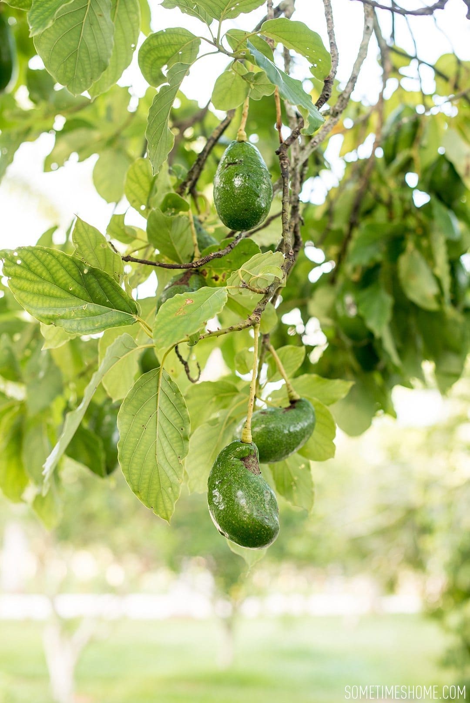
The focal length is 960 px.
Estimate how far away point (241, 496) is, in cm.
93.3
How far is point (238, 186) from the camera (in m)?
1.009
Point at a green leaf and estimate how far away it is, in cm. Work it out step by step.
Location: (154, 440)
Endpoints: (152, 369), (157, 514)
Size in pixels = √((157 - 152)² + (514 - 369)²) = 145 px
Actual size ≈ 15.5 cm
Distance from the camera = focal length × actual size / size in pixels = 960 × 15.5 / 145 = 102.6 cm
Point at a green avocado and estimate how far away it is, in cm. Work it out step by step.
Location: (243, 497)
Endpoints: (227, 445), (255, 547)
Size in pixels = √((255 - 227)² + (547 - 445)²) = 106 px
Actual size ≈ 10.4 cm
Distance from the camera = focal length × actual size / size in pixels = 960 × 10.4 / 106 = 94.2 cm
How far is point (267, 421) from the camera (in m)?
1.046
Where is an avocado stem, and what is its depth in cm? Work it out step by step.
Location: (252, 391)
Endpoints: (246, 443), (257, 324)
Size in pixels = √((257 - 246)² + (443 - 324)²) = 120 px
Actual size ≈ 12.2 cm
Distance from the camera = focal length × actual size / size in pixels = 960 × 12.2 / 120 = 97.6 cm
